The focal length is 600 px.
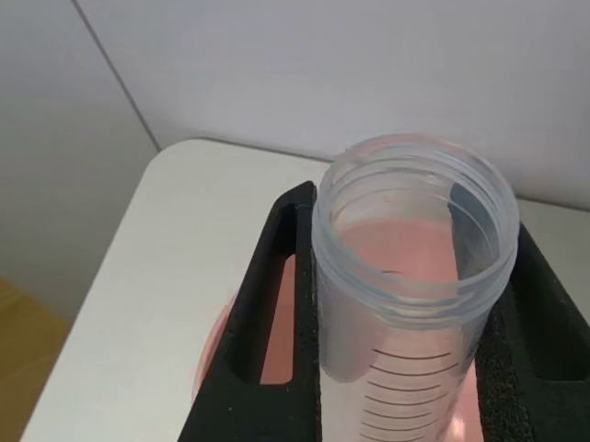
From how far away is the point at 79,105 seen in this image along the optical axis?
384mm

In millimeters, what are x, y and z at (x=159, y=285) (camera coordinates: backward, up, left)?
(-339, -36, 75)

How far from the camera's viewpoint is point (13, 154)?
1.582ft

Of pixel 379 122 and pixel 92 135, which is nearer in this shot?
pixel 379 122

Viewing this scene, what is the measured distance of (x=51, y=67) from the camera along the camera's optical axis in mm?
353

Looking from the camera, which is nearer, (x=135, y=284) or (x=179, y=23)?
(x=179, y=23)

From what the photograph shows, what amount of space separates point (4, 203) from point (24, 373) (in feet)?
2.06

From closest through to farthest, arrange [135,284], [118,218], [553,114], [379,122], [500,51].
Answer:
1. [500,51]
2. [553,114]
3. [379,122]
4. [135,284]
5. [118,218]

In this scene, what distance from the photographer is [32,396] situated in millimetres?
1089

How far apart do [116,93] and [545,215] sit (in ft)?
0.84

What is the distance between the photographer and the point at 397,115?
0.30 m

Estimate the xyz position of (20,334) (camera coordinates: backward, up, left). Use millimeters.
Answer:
(-1149, -212, 509)

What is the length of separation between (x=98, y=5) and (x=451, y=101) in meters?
0.17

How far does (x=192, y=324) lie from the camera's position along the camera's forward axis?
0.33 metres

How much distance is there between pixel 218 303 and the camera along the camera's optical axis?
0.33 metres

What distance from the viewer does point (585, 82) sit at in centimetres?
23.9

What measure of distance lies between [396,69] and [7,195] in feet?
1.44

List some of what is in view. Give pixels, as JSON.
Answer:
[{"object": "emptied clear red-pigment tube", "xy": [411, 298]}]
